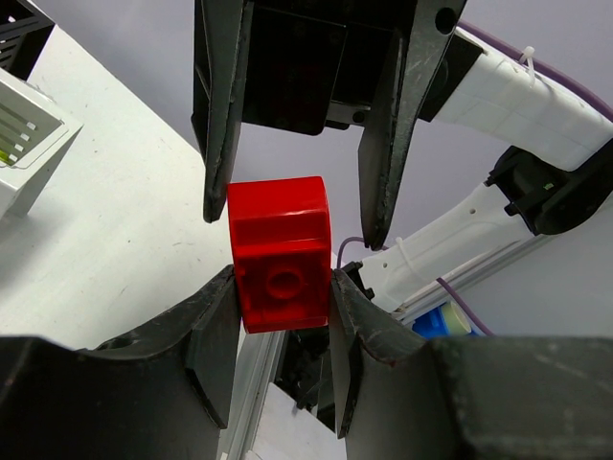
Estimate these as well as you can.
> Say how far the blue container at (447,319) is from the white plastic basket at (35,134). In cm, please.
80.7cm.
